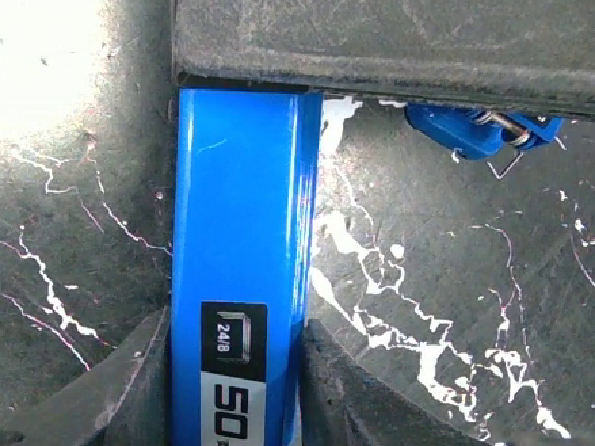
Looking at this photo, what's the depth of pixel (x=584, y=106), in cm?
7.8

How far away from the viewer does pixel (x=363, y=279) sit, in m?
0.182

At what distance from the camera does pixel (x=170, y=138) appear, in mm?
155

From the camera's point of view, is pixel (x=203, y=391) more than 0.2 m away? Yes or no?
No

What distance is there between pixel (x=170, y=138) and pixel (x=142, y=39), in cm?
2.6

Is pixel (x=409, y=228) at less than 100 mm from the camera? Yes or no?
No

